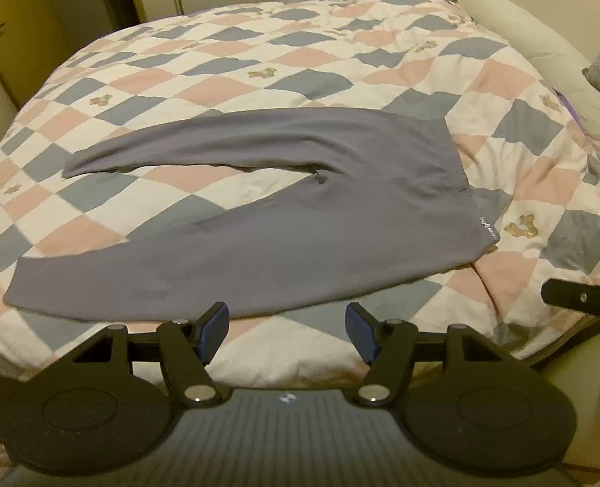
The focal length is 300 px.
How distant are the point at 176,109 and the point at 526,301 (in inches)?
32.11

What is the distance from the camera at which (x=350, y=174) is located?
18.95 inches

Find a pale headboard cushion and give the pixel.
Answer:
(532, 50)

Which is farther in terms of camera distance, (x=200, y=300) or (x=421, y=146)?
(x=421, y=146)

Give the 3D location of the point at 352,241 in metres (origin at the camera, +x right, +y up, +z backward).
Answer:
(0.075, 0.002, -0.423)

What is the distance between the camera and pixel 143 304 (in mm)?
373

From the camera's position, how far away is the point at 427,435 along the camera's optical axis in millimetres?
46

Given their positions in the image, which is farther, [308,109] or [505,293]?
[308,109]

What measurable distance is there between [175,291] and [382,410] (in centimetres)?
38.4

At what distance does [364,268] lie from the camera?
0.402 metres

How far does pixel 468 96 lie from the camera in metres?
0.525

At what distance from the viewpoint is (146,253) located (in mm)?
414

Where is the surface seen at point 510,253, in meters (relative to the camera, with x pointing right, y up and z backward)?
(0.354, -0.018, -0.407)

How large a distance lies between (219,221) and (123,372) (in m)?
0.395

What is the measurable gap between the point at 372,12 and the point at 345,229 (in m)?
0.956

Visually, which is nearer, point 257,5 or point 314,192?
point 314,192

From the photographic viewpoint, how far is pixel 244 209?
1.493 ft

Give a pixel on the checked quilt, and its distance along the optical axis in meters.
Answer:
[293,58], 0.709 meters

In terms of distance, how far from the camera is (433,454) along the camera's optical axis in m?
0.041
